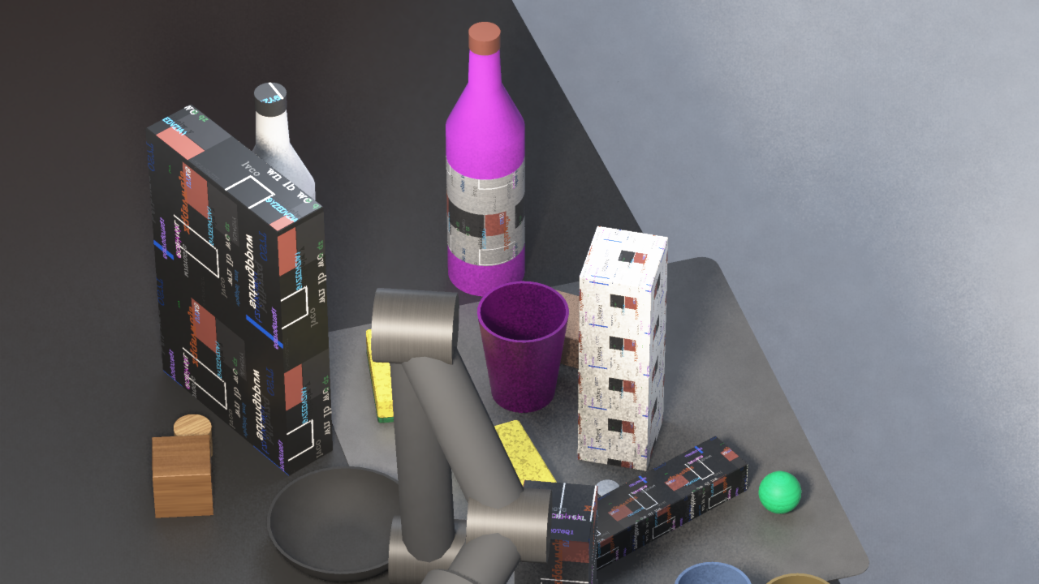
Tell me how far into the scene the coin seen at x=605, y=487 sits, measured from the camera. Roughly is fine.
About 4.3 meters

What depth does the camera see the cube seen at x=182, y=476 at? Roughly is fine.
About 4.2 meters

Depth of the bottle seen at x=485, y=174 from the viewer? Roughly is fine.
About 4.4 meters

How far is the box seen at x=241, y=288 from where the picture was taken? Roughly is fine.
About 4.2 meters

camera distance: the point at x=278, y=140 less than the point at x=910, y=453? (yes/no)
Yes

